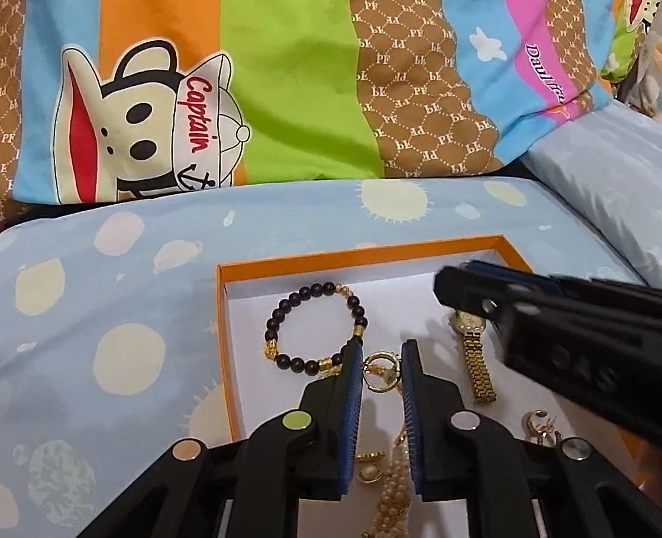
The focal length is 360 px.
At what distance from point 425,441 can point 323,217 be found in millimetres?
235

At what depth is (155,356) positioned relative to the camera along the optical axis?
7.66 inches

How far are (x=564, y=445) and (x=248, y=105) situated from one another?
367mm

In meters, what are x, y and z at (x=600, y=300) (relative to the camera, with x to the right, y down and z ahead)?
(0.115, 0.015, 0.126)

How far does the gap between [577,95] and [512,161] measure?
0.794 feet

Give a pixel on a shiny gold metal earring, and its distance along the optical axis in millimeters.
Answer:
(381, 372), 200 millimeters

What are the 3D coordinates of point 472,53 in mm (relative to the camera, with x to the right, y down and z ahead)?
(179, -286, 394)

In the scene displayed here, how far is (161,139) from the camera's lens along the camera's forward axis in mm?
301

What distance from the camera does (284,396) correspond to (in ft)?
0.615

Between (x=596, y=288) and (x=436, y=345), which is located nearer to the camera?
(x=596, y=288)

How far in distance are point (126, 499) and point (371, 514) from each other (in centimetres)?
12.9

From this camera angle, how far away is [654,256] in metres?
0.256

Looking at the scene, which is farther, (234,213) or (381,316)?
(234,213)

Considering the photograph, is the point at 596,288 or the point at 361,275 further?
the point at 361,275

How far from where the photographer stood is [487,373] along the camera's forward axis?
20.2cm

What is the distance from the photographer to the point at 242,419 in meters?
0.174

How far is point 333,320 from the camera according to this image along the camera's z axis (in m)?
0.225

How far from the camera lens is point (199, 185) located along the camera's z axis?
1.071 feet
